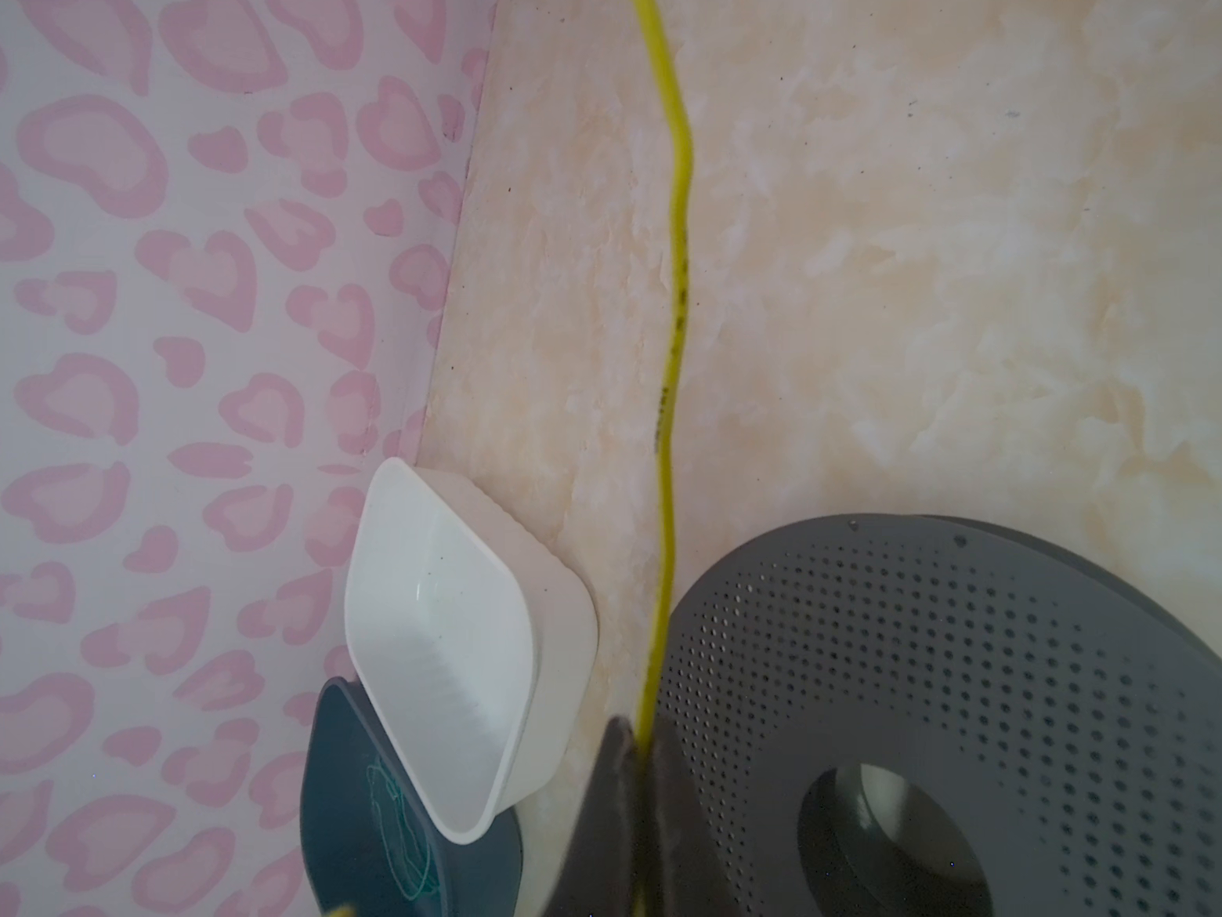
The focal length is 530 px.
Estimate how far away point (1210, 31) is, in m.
0.173
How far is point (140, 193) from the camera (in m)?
0.383
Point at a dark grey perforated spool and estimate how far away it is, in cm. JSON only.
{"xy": [925, 647], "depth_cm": 15.3}
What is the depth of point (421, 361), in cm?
54.4
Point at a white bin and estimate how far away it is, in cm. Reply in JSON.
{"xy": [471, 631], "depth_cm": 42.7}
